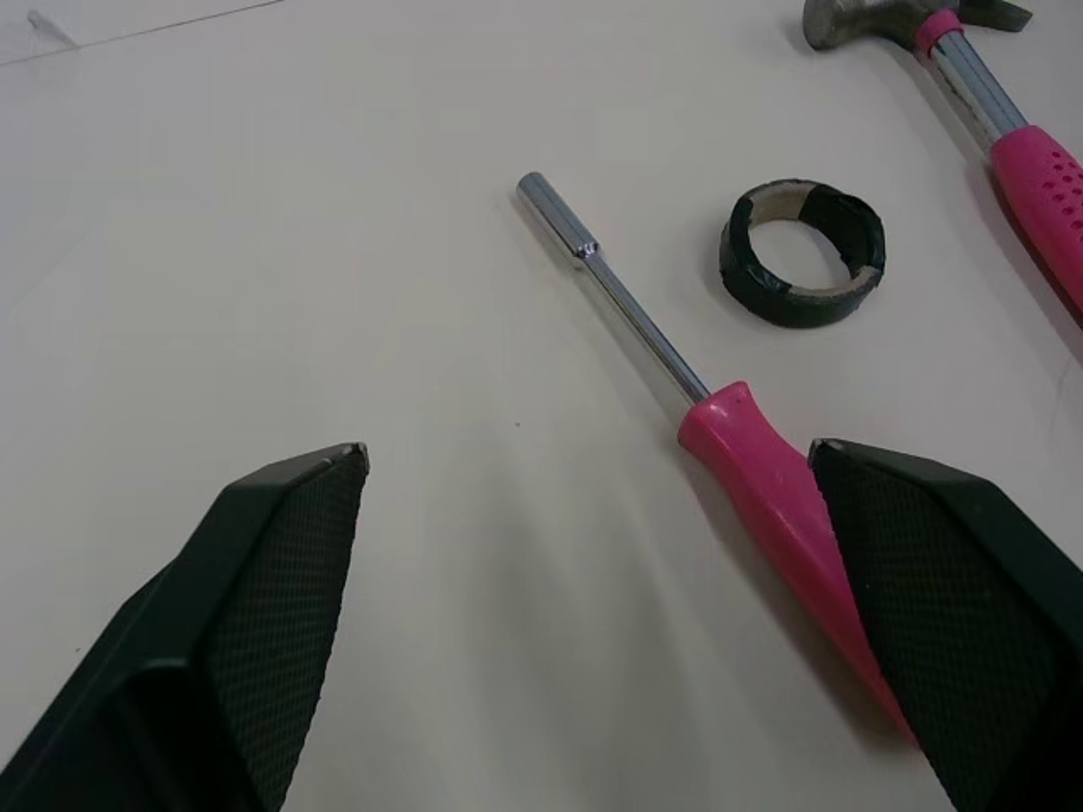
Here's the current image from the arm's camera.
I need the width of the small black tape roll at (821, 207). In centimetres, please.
around 4.3 centimetres
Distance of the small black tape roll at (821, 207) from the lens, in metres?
around 0.189 metres
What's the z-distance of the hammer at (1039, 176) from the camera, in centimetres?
around 18.3 centimetres
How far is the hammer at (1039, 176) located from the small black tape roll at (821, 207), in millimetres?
around 61 millimetres
